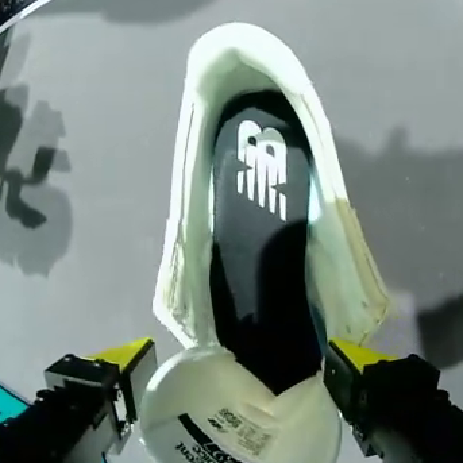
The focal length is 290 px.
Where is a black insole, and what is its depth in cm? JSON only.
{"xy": [253, 132], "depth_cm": 16.7}
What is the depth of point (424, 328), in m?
0.198
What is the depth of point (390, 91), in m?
0.193
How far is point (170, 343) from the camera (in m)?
0.227
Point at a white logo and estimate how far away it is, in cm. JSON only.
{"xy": [265, 155], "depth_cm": 16.7}
